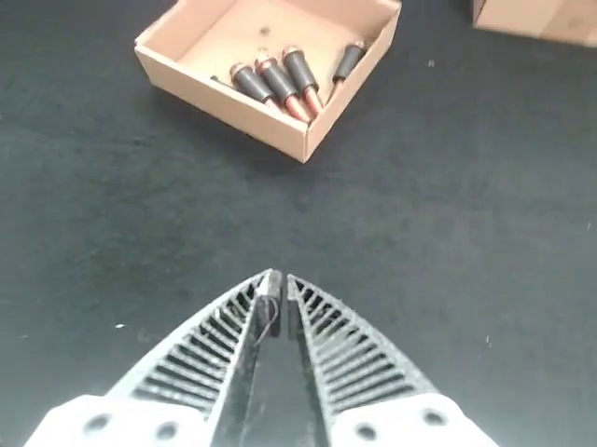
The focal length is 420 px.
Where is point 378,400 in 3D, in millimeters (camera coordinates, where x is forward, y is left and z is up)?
(83, -16, -36)

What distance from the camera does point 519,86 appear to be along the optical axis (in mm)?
356

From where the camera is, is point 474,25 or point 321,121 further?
point 474,25

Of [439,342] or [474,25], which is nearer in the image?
[439,342]

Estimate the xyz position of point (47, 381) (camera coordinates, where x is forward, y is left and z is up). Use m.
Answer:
(0.262, 0.152, -0.102)

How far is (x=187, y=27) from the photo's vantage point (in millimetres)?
358

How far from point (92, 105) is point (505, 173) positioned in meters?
0.33

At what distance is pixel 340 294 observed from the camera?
283mm

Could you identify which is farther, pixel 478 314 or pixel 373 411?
pixel 478 314

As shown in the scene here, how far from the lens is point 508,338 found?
0.888ft

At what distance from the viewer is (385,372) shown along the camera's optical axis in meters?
0.09

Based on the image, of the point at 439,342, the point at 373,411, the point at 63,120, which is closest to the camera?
the point at 373,411

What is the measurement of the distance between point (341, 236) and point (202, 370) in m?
0.22

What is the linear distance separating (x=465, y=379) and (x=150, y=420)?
237 mm

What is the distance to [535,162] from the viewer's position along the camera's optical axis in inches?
12.77

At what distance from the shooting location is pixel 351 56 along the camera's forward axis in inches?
13.54

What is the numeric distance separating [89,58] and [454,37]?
1.063 feet

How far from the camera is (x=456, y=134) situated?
336mm

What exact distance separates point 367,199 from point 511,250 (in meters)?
0.10

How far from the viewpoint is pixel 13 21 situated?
391 mm

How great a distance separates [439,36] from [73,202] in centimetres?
33.6

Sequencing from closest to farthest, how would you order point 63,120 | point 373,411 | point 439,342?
point 373,411, point 439,342, point 63,120

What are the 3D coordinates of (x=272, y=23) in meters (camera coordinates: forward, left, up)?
(0.379, 0.019, 0.172)
